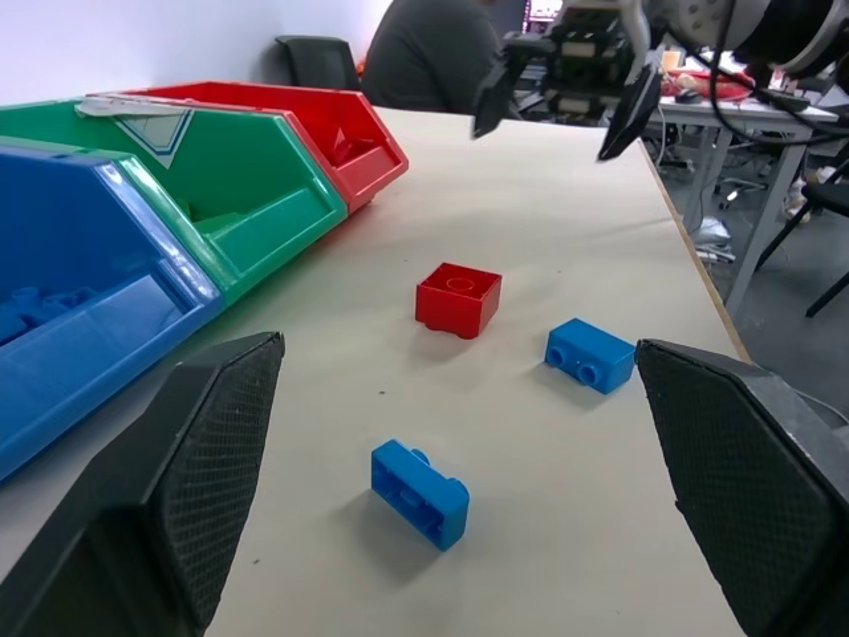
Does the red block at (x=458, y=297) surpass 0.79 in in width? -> Yes.
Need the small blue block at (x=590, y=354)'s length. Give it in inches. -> close to 1.5 in
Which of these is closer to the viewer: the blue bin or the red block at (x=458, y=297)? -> Pretty sure it's the blue bin.
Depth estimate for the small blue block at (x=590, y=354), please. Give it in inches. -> Estimated at 8.4 in.
